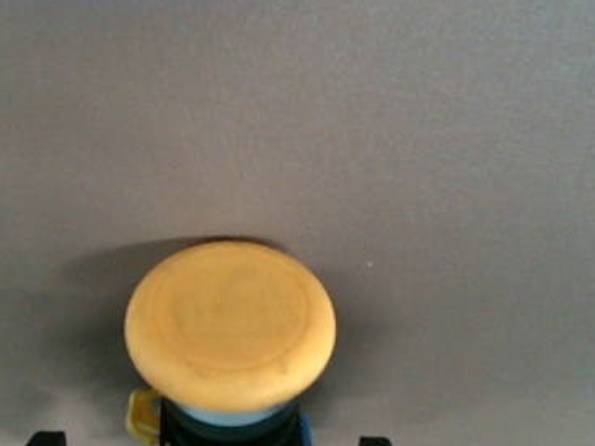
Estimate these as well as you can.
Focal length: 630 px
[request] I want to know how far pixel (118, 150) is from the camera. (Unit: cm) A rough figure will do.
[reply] Approximately 11cm.
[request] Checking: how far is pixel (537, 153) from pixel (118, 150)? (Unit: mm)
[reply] Approximately 79mm.
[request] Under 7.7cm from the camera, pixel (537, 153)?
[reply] No.
